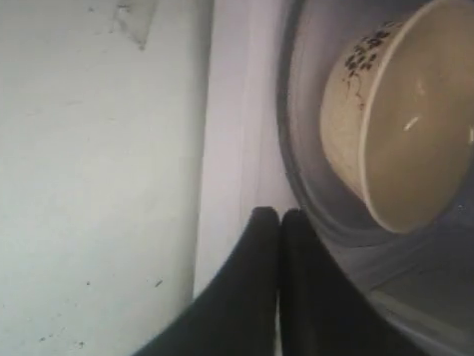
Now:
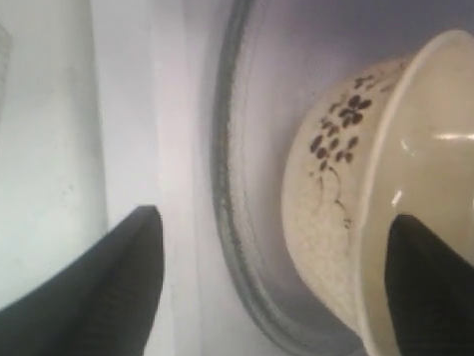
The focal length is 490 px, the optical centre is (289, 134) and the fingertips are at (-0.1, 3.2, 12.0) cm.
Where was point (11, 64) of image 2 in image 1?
out of view
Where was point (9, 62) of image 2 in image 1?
out of view
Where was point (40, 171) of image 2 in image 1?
[169, 60]
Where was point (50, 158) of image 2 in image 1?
[176, 53]
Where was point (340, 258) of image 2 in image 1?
[354, 130]
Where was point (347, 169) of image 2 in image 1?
[366, 74]
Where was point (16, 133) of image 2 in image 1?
[159, 31]
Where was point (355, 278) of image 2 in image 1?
[362, 140]
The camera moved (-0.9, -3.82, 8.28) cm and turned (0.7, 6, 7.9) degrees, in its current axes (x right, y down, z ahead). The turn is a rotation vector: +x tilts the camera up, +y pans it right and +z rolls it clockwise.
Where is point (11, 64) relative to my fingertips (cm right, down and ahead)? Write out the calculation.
Same point in image 1: out of view, so can't triangulate
Estimated depth ~ 16.0 cm
Right of the camera ~ -8.9 cm
Down from the camera ~ -2.3 cm
Offset = (right, down, depth) - fingertips = (-8.9, -2.3, 16.0) - (-0.1, 3.2, 12.0) = (-8.8, -5.5, 4.0) cm
Between the fingers? no
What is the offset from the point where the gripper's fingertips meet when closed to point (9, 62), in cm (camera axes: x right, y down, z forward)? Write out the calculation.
Same point in image 1: out of view, so can't triangulate
Estimated depth ~ 16.0 cm
Right of the camera ~ -9.0 cm
Down from the camera ~ -2.3 cm
Offset = (right, down, depth) - fingertips = (-9.0, -2.3, 16.0) - (-0.1, 3.2, 12.0) = (-8.9, -5.5, 4.0) cm
Between the fingers? no
